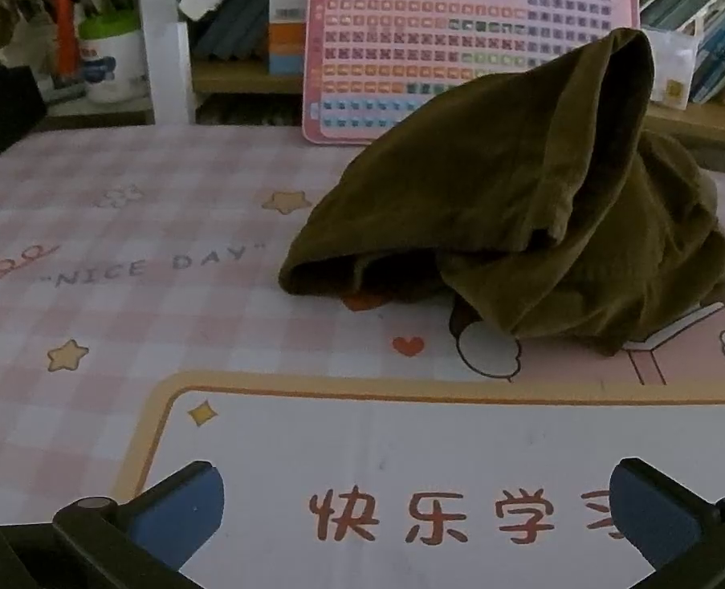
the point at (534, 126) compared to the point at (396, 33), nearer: the point at (534, 126)
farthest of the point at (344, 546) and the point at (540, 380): the point at (540, 380)
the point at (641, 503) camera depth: 0.113 meters
